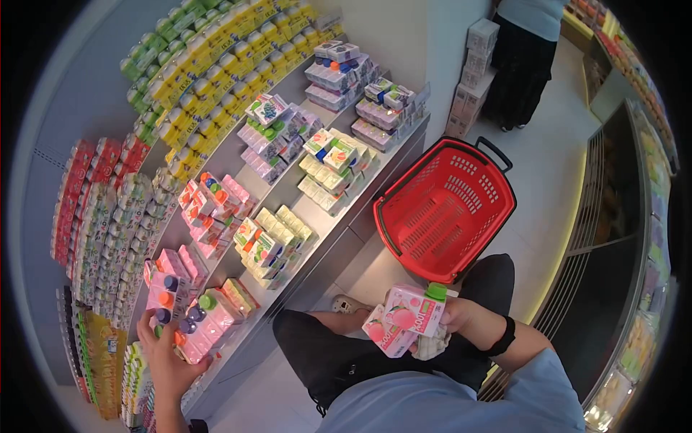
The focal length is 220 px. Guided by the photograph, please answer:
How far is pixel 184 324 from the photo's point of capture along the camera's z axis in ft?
0.876

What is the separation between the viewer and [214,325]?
289 mm

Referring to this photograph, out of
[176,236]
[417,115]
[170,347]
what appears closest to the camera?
[170,347]

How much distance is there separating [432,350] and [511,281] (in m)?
0.415

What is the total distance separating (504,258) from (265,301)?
72.6cm

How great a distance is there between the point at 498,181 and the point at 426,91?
411 mm

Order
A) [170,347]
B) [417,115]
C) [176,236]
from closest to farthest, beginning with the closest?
[170,347], [176,236], [417,115]

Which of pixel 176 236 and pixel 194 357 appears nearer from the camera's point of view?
pixel 194 357

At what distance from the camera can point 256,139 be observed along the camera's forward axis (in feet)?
1.605

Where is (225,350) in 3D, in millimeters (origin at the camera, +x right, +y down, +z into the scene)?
(-428, 435, 605)

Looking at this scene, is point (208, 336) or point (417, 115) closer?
point (208, 336)

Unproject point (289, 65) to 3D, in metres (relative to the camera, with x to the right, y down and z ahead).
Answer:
(-0.168, -0.462, 0.503)

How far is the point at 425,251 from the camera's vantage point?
1010mm

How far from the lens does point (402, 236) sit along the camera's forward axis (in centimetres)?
102.5

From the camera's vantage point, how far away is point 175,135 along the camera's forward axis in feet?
1.277

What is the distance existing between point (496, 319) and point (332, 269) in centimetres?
80.3

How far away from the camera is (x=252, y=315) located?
62.6 centimetres

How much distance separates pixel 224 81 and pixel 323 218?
0.476 meters

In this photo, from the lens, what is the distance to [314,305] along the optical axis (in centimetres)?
103.2

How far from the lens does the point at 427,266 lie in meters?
0.965

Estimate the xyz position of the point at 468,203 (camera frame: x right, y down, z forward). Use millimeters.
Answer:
(585, -106, 960)

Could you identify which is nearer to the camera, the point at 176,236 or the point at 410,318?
the point at 410,318

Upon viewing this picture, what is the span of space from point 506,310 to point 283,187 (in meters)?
0.724
